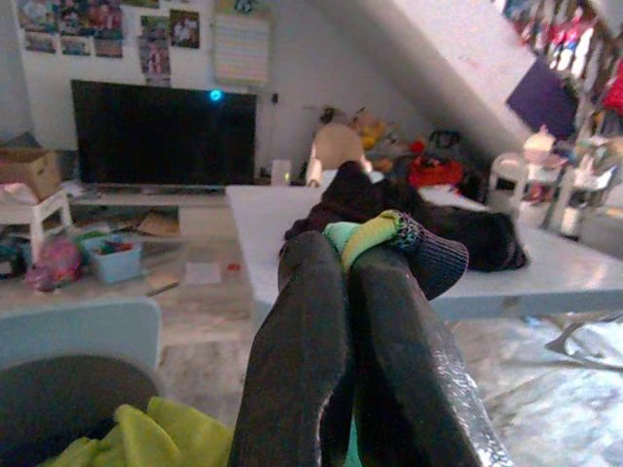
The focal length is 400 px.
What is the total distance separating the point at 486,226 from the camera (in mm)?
667

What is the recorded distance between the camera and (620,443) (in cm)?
131.6

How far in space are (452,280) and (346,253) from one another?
0.028 meters

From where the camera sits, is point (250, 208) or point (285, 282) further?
point (250, 208)

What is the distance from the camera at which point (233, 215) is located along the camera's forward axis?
0.866 metres

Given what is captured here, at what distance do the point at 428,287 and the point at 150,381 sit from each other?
0.597 metres

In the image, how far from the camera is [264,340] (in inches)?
2.57

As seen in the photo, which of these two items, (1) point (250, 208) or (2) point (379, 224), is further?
(1) point (250, 208)

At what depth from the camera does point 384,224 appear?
3.41 inches

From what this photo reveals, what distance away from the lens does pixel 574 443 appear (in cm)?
129.5

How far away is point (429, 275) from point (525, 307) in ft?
2.047

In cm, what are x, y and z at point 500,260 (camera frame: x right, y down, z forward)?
(32.3, 4.5, 66.5)

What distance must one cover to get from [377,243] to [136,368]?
2.075 feet

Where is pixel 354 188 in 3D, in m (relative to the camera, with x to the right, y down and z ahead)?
(0.085, -0.093, 0.791)

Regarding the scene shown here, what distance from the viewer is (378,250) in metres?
0.085

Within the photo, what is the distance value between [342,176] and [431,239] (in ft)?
2.525

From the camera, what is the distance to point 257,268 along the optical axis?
23.36 inches

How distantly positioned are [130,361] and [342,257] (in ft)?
2.104

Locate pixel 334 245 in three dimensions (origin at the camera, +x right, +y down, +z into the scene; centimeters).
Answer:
(0.5, 0.3, 8.9)

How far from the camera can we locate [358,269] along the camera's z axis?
78 millimetres
